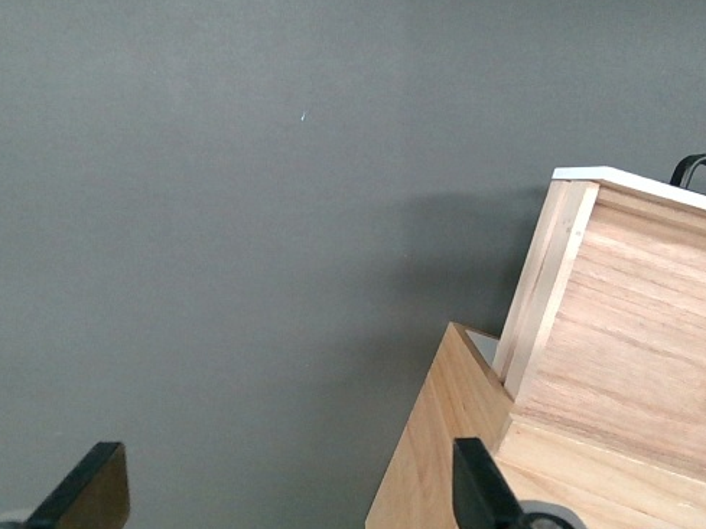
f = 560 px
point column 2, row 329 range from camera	575 mm
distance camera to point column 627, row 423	480 mm
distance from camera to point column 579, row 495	392 mm
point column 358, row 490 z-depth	632 mm
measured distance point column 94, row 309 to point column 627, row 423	518 mm
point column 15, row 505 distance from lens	626 mm
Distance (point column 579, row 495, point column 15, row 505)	608 mm
